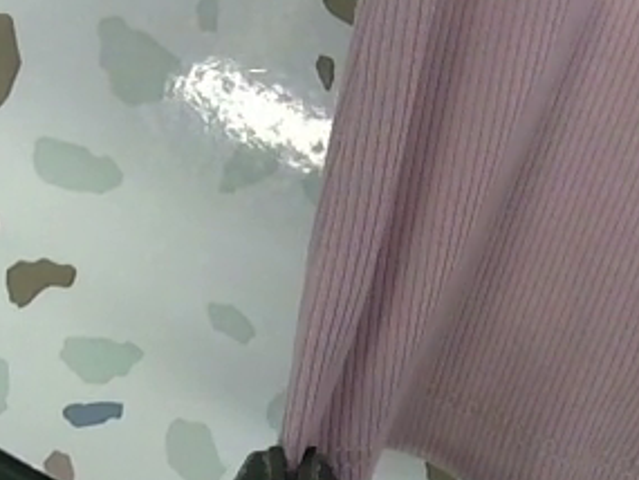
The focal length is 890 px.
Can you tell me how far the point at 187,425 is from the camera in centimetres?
19.9

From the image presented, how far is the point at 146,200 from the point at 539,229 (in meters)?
0.081

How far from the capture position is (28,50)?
0.618 feet

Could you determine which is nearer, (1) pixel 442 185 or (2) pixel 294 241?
(1) pixel 442 185

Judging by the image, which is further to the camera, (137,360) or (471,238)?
(137,360)

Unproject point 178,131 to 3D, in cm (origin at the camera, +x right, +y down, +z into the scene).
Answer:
(-2.9, -2.2, 18.4)

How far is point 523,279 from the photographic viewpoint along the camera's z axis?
16.9cm

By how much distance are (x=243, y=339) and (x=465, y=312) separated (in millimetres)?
49

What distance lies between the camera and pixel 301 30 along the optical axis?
6.80 inches

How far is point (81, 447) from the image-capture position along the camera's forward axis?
0.209 meters

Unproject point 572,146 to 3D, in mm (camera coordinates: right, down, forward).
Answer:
(45, -16, 163)

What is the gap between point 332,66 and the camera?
17.3 cm

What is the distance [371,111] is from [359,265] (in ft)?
0.086

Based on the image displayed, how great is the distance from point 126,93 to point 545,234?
88mm

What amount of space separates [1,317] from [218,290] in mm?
56

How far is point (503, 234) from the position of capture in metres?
0.167

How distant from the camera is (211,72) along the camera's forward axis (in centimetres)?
17.9

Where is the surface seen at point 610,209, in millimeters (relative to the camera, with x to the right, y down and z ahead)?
(53, -5, 163)

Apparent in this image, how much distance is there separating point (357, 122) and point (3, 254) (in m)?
0.094

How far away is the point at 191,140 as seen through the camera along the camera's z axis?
7.22 inches
